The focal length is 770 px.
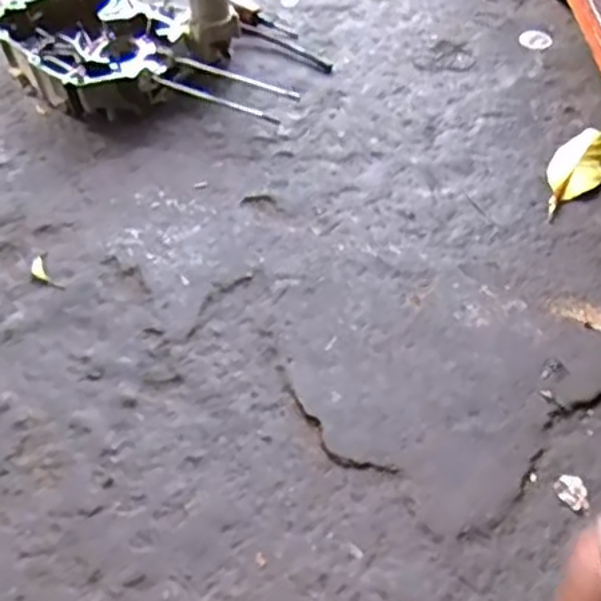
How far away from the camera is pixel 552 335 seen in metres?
0.743

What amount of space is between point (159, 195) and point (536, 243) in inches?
16.67

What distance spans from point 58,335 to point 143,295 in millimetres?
92

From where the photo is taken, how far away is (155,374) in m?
0.742

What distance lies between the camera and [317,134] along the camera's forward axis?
3.118ft

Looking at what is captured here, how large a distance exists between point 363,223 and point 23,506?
439mm

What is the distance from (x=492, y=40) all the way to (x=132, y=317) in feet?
2.103

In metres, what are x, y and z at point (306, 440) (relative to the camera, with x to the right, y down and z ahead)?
(0.005, 0.124, 0.691)

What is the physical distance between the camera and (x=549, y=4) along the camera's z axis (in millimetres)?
1106

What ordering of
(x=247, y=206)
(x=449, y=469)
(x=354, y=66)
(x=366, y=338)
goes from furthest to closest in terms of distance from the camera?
(x=354, y=66), (x=247, y=206), (x=366, y=338), (x=449, y=469)

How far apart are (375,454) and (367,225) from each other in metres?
0.277

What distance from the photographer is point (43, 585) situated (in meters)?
0.621

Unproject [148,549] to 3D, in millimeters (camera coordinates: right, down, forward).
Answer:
(-123, 202, 635)

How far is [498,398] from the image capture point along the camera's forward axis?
0.704 m

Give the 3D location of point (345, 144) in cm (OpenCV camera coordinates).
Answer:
(5.5, -19.0, 93.7)

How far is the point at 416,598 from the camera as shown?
601 mm

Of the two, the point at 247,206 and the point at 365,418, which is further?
the point at 247,206

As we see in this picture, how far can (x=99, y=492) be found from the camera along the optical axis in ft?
2.191

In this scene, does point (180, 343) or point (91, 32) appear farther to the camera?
point (91, 32)

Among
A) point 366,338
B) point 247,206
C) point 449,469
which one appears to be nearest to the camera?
point 449,469

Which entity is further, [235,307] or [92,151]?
[92,151]

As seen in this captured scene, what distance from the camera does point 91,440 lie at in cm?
70.1
